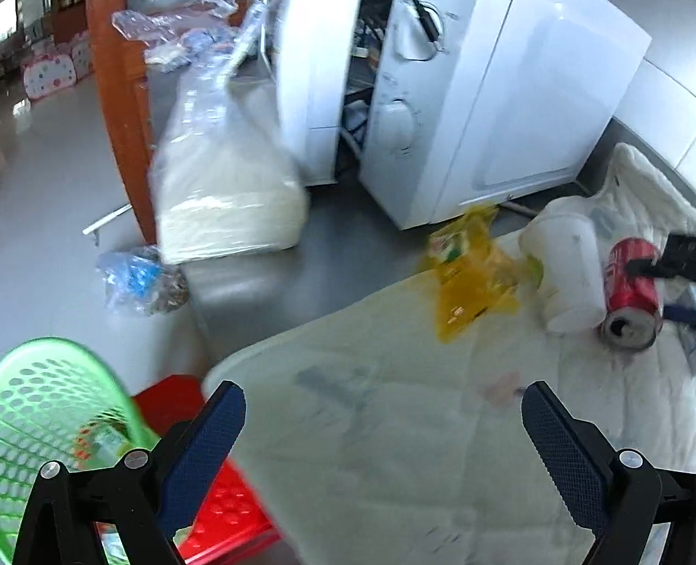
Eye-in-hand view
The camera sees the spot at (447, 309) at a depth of 0.234 m.
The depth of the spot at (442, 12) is 0.158 m.
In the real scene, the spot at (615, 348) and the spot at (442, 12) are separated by 0.306 m, point to point.
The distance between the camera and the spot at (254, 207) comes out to 0.243 m.
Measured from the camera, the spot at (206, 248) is 0.260 m away.
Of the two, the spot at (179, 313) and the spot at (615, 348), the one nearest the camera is the spot at (615, 348).
